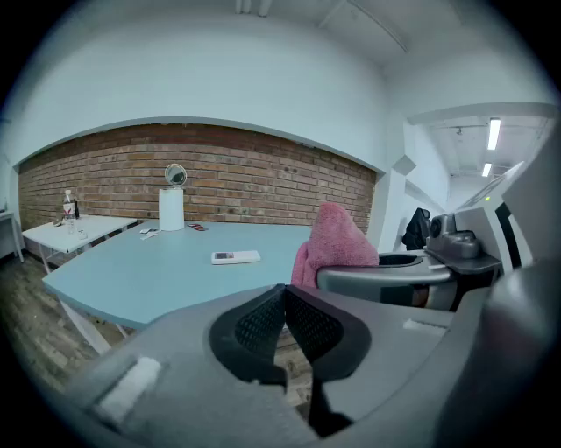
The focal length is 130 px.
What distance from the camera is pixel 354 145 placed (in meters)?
0.981

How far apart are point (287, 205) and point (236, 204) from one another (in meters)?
0.385

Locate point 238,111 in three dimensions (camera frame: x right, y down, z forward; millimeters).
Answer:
(-272, -662, 646)

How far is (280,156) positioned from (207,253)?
0.815m

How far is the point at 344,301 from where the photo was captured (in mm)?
77

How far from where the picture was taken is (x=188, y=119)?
23.11 inches

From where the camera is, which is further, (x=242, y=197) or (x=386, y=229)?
(x=386, y=229)

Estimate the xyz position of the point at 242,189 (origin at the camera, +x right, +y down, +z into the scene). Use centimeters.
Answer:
(-28.5, -21.5, 87.7)

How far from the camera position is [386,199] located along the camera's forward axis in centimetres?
122.1

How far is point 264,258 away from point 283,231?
1.304 ft

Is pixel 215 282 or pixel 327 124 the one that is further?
pixel 327 124

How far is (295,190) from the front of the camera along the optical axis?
1017 mm

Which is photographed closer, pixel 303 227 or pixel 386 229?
pixel 303 227

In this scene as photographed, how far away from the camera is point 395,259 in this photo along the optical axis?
10.6 cm

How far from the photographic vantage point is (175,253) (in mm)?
378

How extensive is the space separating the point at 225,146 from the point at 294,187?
58.0 centimetres

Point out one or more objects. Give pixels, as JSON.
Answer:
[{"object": "bottle", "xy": [67, 207]}]

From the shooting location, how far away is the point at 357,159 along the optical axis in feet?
3.450
